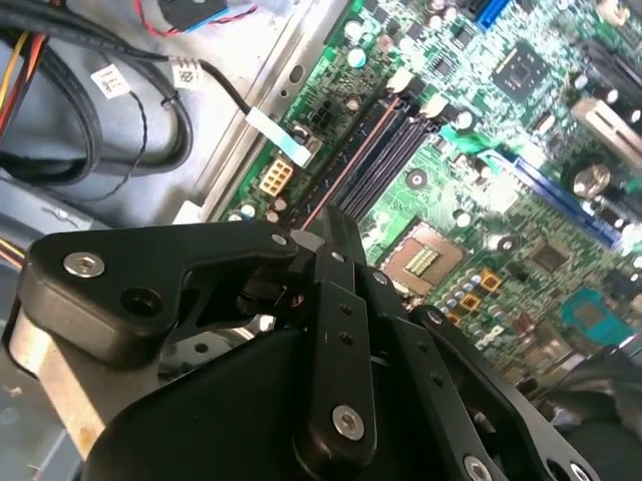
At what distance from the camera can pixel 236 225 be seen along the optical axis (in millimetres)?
107

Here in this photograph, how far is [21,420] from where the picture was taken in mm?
135

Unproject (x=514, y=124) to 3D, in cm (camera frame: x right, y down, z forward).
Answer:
(10.4, -6.2, 21.0)

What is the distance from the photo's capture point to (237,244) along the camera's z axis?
100 mm

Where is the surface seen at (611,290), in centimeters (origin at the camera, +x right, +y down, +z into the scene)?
(18.8, 3.3, 25.3)

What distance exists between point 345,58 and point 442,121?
5.6 centimetres

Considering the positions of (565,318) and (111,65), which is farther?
(565,318)

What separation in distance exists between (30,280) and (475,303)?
0.809 feet

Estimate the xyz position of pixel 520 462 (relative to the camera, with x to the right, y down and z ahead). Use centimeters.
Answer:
(4.1, 4.5, 8.0)

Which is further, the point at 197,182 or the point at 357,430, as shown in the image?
the point at 197,182

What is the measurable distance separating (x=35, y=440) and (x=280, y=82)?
0.183 meters

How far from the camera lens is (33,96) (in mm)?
207

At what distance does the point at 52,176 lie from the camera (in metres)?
0.204

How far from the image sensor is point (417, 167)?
0.220 meters

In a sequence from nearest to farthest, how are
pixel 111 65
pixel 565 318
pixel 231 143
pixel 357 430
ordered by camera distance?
pixel 357 430
pixel 111 65
pixel 231 143
pixel 565 318

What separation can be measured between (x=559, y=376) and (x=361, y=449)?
256 millimetres

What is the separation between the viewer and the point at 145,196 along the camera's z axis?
238mm

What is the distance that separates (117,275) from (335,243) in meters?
0.076

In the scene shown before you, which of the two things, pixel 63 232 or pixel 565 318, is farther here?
pixel 565 318

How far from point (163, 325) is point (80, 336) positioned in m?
0.013

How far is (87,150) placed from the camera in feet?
0.630

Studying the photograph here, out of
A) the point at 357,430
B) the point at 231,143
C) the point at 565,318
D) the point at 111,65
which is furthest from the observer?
the point at 565,318

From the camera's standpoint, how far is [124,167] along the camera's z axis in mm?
219
